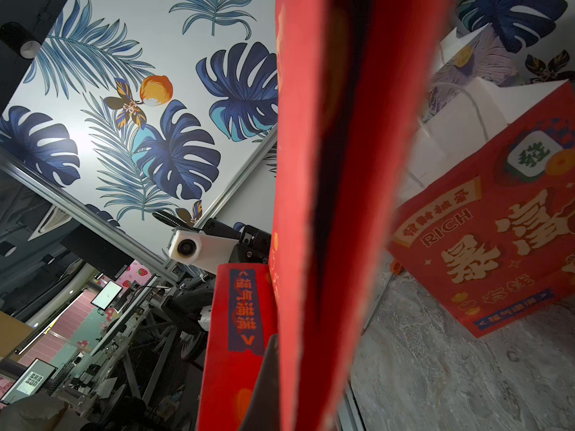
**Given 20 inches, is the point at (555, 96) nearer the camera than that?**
Yes.

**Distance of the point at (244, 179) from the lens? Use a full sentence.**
Relative to the camera, the point at (244, 179) sits at a depth of 28.2 inches.

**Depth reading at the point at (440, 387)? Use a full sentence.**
The depth at the point at (440, 387) is 14.8 inches.

